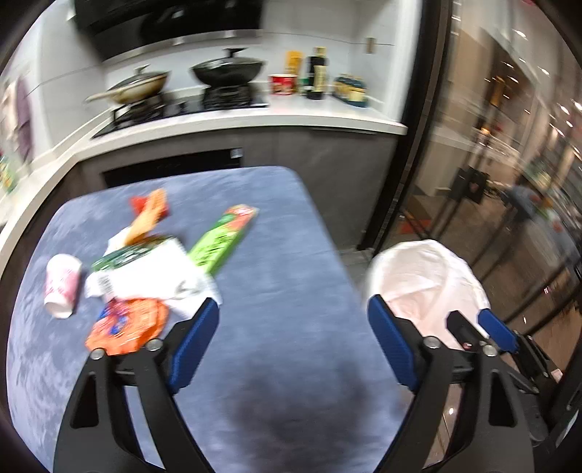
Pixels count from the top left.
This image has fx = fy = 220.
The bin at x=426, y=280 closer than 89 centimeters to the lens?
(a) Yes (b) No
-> (a)
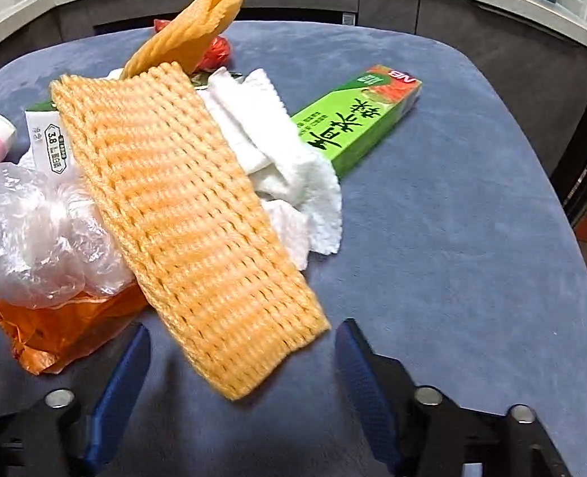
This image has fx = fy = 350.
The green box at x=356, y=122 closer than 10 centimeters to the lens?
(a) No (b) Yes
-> (a)
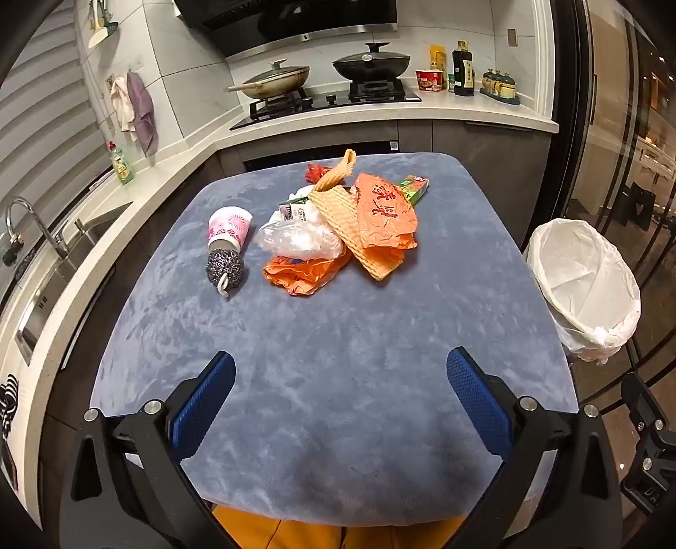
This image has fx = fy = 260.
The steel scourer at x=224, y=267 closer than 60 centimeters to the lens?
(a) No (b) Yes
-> (b)
